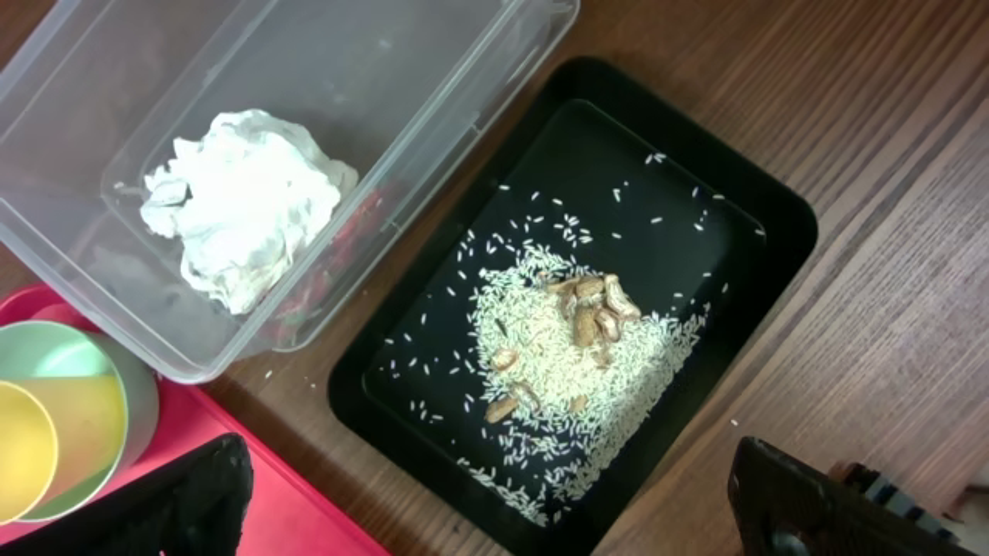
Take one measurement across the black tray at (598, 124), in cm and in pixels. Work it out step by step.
Actual span ≈ 27.2 cm
Opposite edges: (438, 493), (705, 132)
Span in pixels = √((705 − 438)² + (493 − 132)²) = 449 px
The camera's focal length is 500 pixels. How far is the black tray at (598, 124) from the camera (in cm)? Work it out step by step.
Distance from the camera = focal length × actual span / span in pixels = 500 × 27.2 / 449 = 30.3 cm
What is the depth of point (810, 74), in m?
0.334
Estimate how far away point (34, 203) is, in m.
0.278
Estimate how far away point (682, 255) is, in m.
0.329
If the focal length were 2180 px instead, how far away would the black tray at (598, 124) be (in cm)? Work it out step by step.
Distance from the camera = focal length × actual span / span in pixels = 2180 × 27.2 / 449 = 132.1 cm
